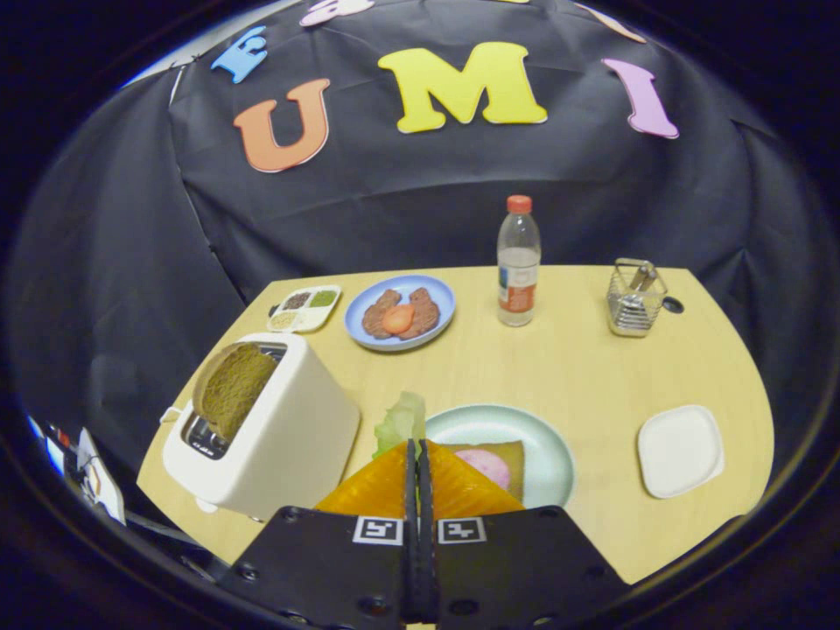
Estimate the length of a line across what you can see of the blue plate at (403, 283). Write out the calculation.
Physical span: about 20.6 cm
Edges: (345, 326), (454, 299)
Span in the image = sqrt((454 - 345)^2 + (326 - 299)^2) = 112 px
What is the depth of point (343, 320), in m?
0.543
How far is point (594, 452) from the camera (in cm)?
25.1
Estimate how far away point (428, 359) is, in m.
0.432
